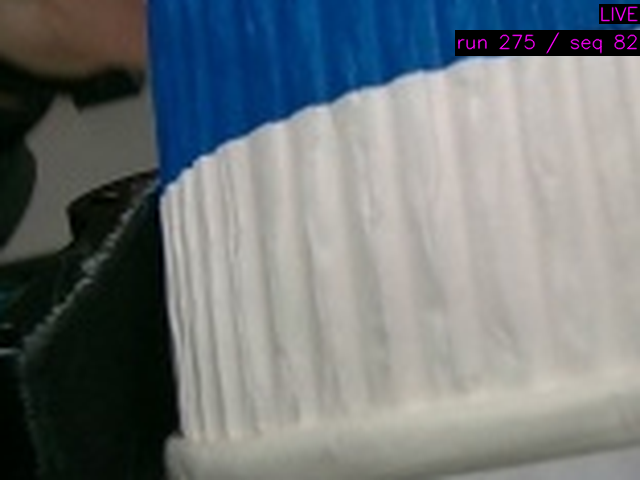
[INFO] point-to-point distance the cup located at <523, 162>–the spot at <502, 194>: 0.3 cm
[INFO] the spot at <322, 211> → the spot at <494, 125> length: 1.5 cm
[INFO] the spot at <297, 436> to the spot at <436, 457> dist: 1.2 cm
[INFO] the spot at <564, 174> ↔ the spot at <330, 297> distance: 2.0 cm
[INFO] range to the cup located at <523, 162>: 6.5 cm
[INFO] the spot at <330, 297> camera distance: 6.9 cm
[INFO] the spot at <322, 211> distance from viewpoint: 7.0 cm
